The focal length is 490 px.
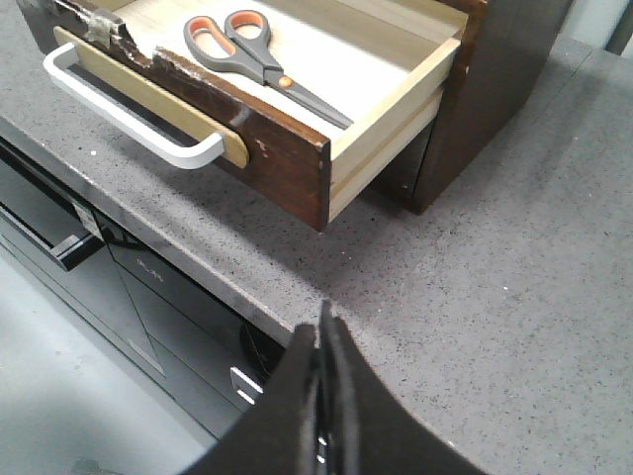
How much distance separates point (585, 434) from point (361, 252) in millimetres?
213

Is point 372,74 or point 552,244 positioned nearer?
point 372,74

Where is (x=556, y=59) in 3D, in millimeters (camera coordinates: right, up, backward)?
(328, 224, -663)

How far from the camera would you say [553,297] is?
41.9 centimetres

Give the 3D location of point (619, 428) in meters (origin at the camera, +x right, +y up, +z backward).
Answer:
(0.218, -0.145, -0.349)

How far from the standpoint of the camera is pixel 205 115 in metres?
0.315

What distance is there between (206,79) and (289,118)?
64 millimetres

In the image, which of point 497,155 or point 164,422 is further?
point 164,422

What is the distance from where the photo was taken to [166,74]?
321 millimetres

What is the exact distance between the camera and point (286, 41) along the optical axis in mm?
439

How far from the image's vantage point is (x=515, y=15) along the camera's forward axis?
1.205ft

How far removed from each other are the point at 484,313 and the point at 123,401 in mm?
1111

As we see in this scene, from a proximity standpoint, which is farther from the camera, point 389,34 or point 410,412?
point 389,34

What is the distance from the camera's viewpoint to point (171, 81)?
0.321 metres

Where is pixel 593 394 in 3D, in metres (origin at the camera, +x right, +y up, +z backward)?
(0.208, -0.125, -0.365)

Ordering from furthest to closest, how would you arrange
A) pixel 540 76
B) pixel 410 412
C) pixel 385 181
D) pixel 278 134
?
pixel 540 76 > pixel 385 181 > pixel 410 412 > pixel 278 134

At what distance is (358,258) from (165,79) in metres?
0.216

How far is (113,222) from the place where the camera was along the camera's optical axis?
0.557 m

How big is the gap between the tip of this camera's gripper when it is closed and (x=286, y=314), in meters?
0.283

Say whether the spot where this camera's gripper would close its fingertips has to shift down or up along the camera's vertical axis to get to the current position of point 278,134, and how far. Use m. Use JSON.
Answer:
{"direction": "up", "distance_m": 0.084}

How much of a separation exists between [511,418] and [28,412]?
1.256 metres

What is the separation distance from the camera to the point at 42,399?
1.241 meters

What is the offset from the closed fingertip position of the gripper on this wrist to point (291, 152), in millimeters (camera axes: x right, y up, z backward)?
(-16, 73, -160)

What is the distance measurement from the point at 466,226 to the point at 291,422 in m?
0.419

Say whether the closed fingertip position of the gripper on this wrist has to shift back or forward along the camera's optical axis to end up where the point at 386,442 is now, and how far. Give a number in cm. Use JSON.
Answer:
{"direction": "back", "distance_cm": 4.9}

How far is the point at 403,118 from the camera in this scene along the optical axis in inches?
13.01

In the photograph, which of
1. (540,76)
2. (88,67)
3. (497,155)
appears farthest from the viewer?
(540,76)
